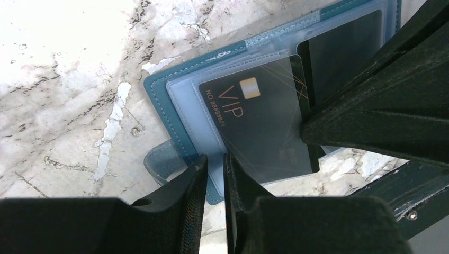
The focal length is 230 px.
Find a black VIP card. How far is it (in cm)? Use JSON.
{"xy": [254, 98], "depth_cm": 13.3}
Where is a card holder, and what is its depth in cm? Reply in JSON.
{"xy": [352, 19], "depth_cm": 13.6}
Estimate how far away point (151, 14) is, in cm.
11.6
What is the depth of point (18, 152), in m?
0.121
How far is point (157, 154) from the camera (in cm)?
14.3
